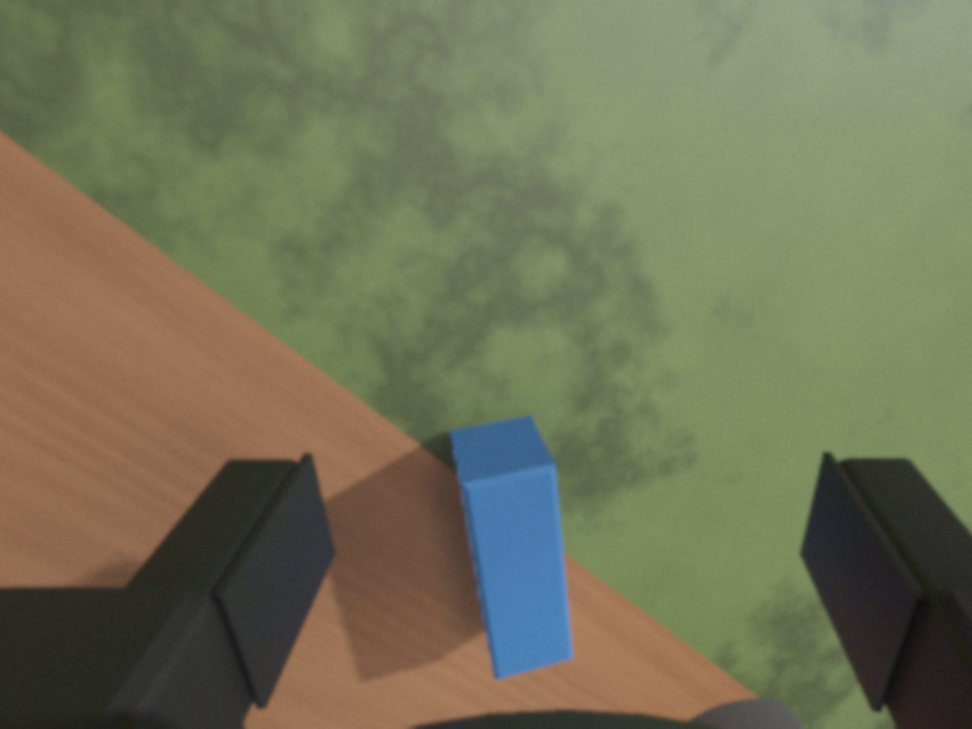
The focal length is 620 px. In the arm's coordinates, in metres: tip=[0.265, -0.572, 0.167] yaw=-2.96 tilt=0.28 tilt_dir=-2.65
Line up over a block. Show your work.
Block: at (515, 543)
Going straight down, the gripper lands at: (484, 329)
Offset right in the picture: about 0.001 m
Offset up in the picture: about -0.054 m
Picture right, in the arm's axes = (cos(yaw), sin(yaw)) = (cos(-2.96), sin(-2.96)) = (-0.984, -0.181)
Picture up, in the arm's axes = (-sin(yaw), cos(yaw)) = (0.181, -0.984)
Move = offset right * picture right + offset up * picture up = 0.001 * (-0.984, -0.181) + (-0.054) * (0.181, -0.984) = (-0.011, 0.053) m
Goal = tip + move = (0.265, -0.572) + (-0.011, 0.053) = (0.254, -0.519) m
Distance to move = sqrt((-0.011)^2 + 0.053^2) = 0.054 m
Lined up before moving (within 0.02 m)? 0.054 >= 0.02, so no
